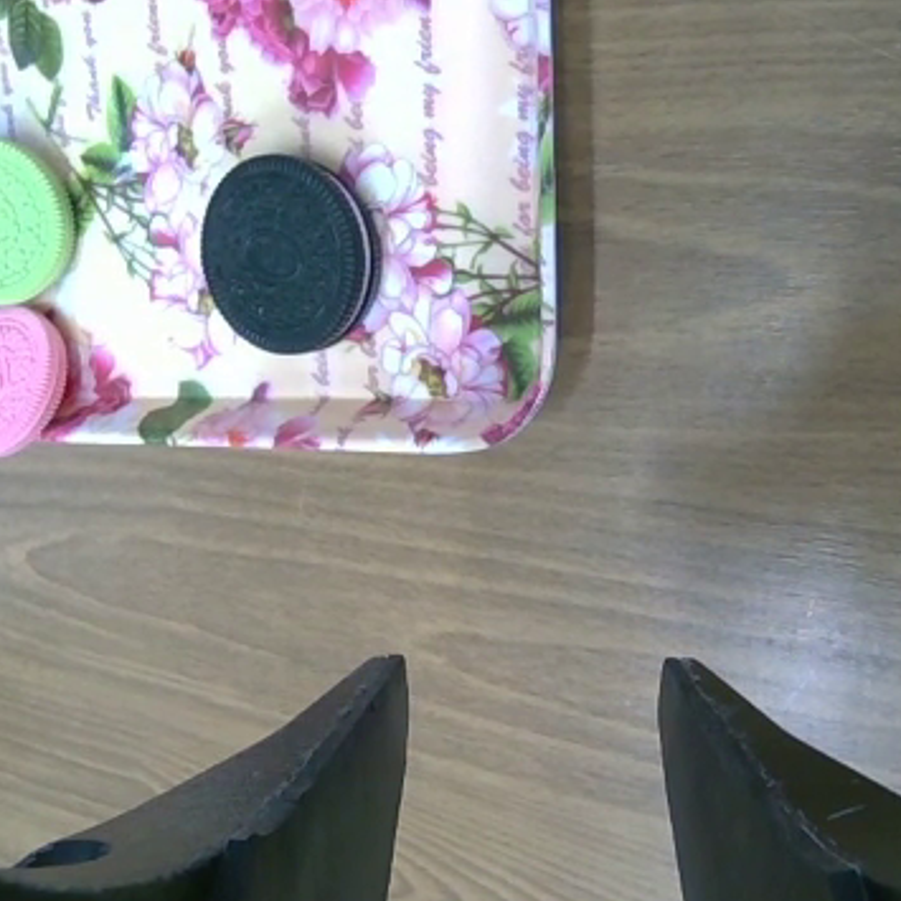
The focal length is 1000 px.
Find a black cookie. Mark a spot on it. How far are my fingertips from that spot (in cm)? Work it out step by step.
Where the fingertips would meet: pixel (526, 657), depth ≈ 14.9 cm
Black cookie: pixel (288, 252), depth ≈ 23.2 cm
Forward = object depth − fingertip depth = 23.2 − 14.9 = 8.3 cm
Right of the fingertips ≈ -5.7 cm
Down from the fingertips ≈ -8.6 cm
Straight-line distance = √(forward² + right² + down²) = √(8.3² + (-5.7)² + (-8.6)²) = 13.2 cm
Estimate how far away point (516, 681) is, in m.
0.253
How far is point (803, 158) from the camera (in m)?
0.196
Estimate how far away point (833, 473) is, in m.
0.208
